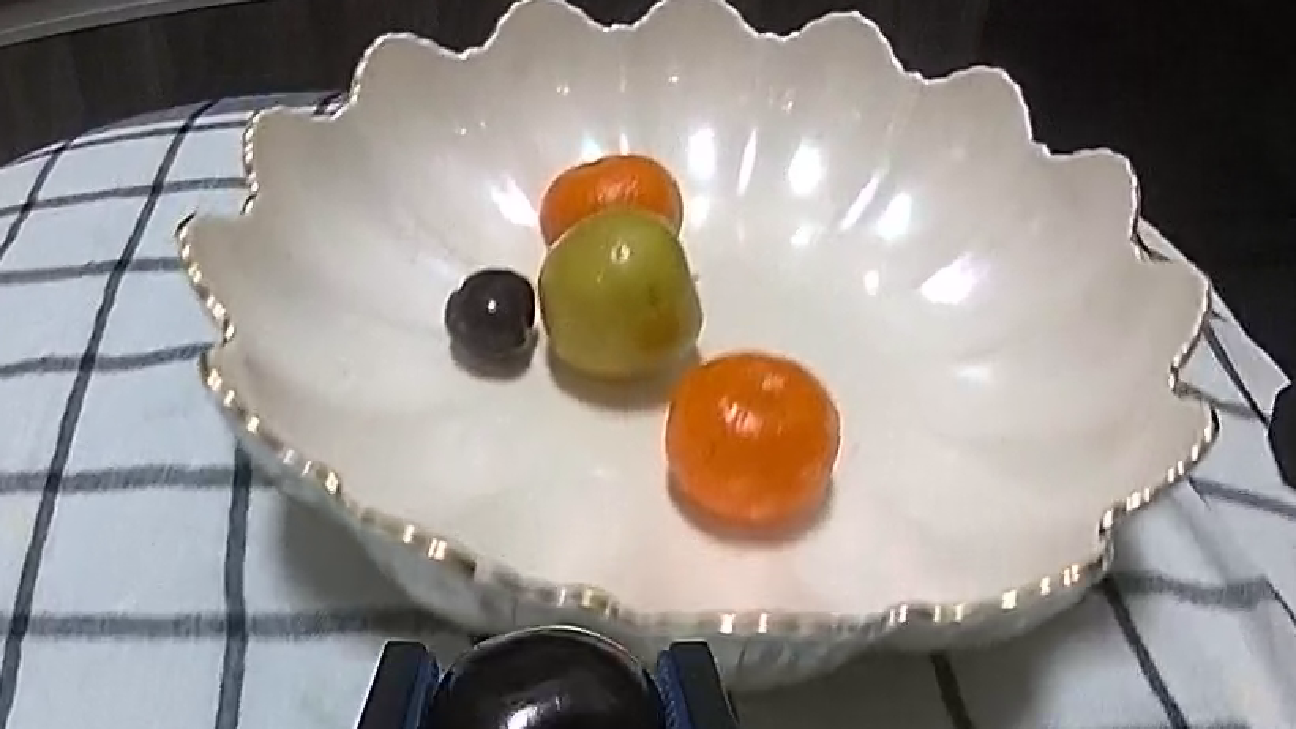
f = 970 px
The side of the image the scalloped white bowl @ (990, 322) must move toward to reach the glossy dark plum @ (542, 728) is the left.
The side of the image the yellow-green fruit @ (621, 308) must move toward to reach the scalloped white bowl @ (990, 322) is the right.
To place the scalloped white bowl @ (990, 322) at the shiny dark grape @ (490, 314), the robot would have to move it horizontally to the left in the image.
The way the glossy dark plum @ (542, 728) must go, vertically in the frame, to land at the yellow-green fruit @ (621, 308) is up.
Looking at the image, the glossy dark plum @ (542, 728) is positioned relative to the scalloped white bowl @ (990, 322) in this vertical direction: down.
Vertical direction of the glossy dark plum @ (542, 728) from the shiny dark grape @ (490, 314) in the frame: down
